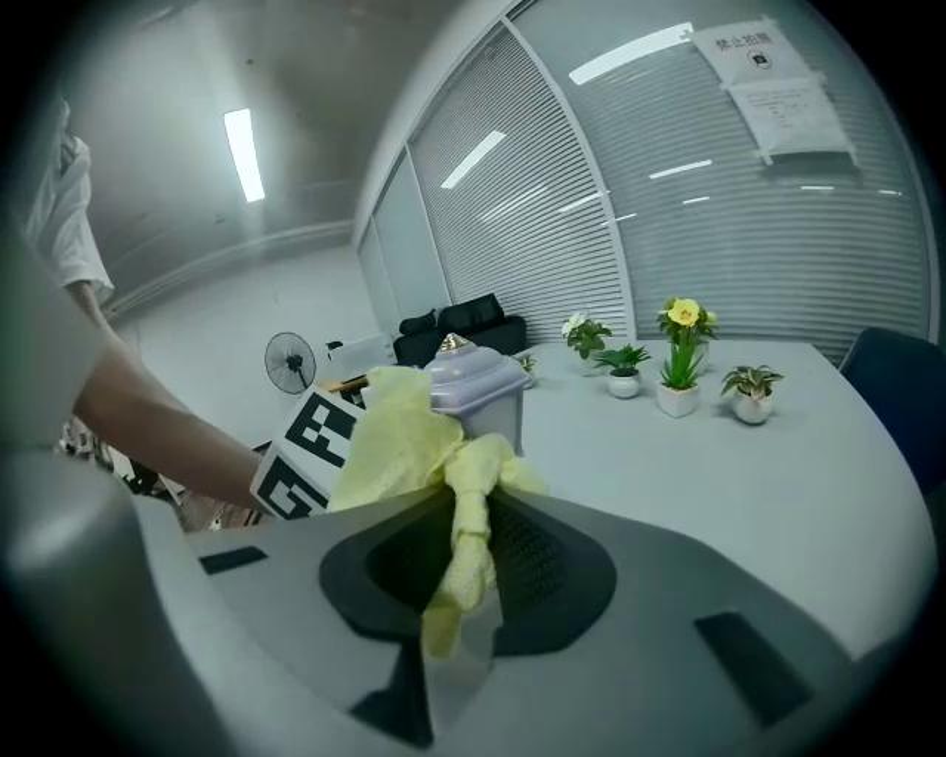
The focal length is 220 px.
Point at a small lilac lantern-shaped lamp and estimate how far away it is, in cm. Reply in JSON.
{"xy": [478, 385], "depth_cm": 11.0}
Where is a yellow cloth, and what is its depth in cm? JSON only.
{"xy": [405, 448], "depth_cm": 10.4}
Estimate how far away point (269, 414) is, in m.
2.566
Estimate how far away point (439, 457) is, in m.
0.108
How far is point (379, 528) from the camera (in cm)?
6.1
